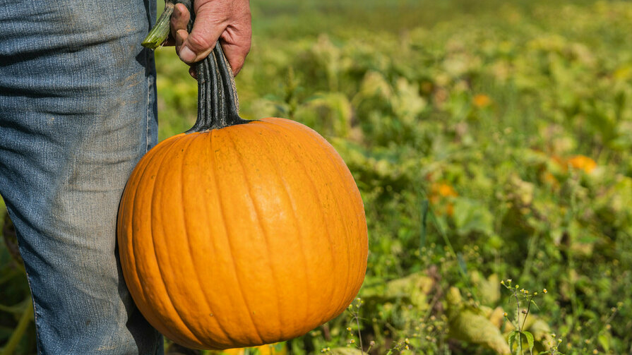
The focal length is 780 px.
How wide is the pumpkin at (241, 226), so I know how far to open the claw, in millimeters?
266 millimeters

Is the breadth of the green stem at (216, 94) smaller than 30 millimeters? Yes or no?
No

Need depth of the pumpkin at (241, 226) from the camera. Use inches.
32.1 inches

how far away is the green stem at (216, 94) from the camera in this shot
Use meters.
0.888 meters

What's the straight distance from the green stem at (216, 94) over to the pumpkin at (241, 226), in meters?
0.169 meters

